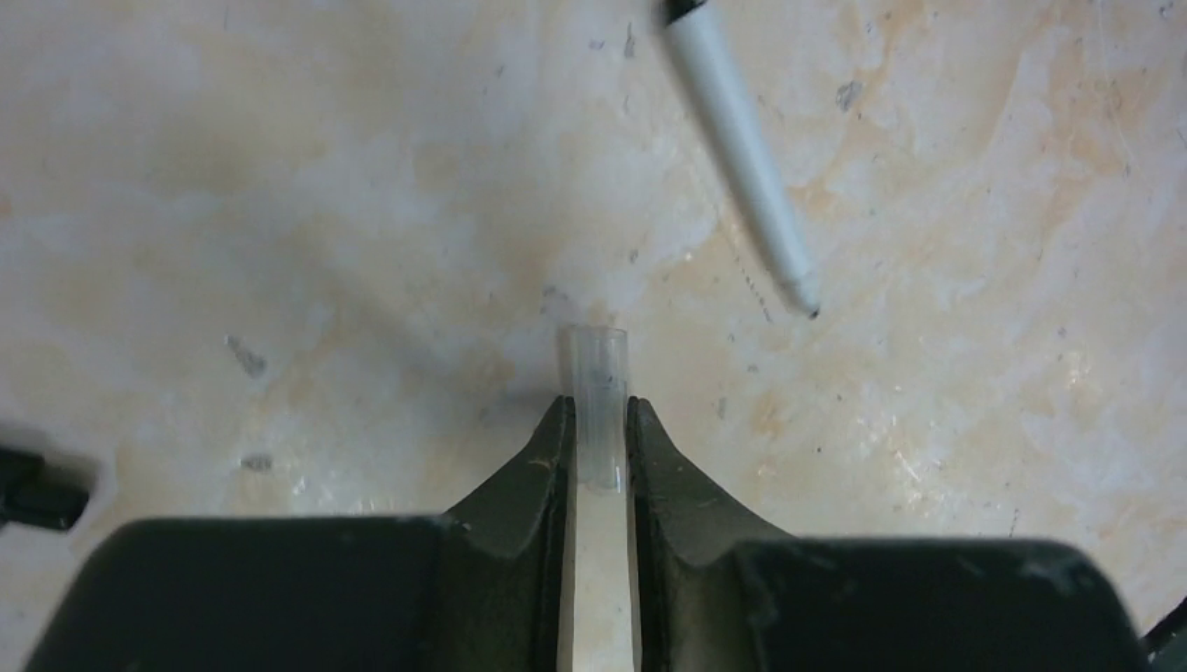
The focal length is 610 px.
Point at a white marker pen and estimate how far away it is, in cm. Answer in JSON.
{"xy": [714, 84], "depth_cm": 14.0}
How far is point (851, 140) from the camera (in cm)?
15.3
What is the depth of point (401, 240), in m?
0.132
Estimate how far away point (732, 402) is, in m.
0.166
